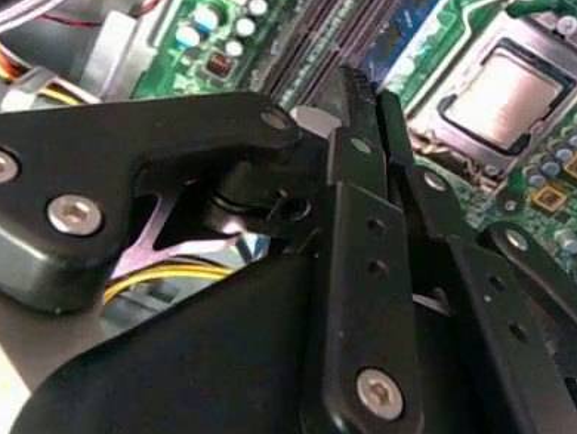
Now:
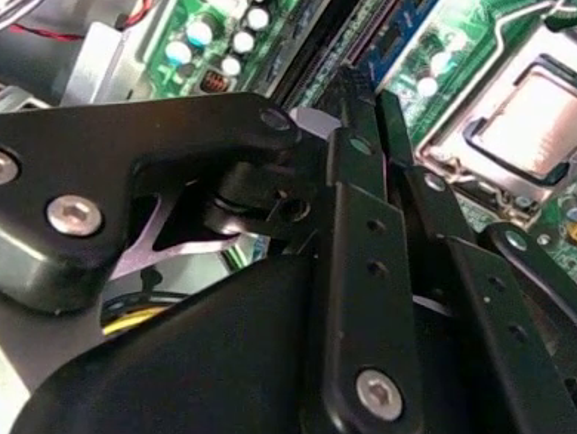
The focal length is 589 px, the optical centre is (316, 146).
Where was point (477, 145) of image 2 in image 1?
[449, 119]
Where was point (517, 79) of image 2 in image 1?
[483, 59]
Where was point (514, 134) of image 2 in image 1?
[481, 108]
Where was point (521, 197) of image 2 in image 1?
[489, 166]
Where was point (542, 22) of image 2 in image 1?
[503, 10]
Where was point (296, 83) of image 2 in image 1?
[290, 64]
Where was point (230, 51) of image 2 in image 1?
[232, 35]
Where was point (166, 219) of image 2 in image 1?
on the gripper
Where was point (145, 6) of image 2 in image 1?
out of view
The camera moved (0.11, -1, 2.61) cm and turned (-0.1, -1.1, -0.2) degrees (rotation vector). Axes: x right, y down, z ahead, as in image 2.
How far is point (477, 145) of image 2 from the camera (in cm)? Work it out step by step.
Same point in image 1: (449, 119)
Lens distortion: small
Without the rotation = (449, 119) rotated by (0.1, 1.1, 0.2) degrees = (461, 118)
Disparity in y = 118 − 145 = -27 px
Pixels from centre = 118 − 146 = -28 px
Depth = (focal length × move down − pixels from centre × move ahead) / disparity = (589 × (-1) − (-28) × 2.61) / (-27) = (-589 − (-73.08)) / (-27) = -515.92 / (-27) = 19.1 cm
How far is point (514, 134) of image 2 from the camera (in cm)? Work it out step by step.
Same point in image 1: (481, 108)
Lens distortion: small
Without the rotation = (481, 108) rotated by (0.1, 1.1, 0.2) degrees = (493, 107)
Disparity in y = 107 − 134 = -27 px
Pixels from centre = 107 − 146 = -39 px
Depth = (focal length × move down − pixels from centre × move ahead) / disparity = (589 × (-1) − (-39) × 2.61) / (-27) = (-589 − (-101.79)) / (-27) = -487.21 / (-27) = 18.0 cm
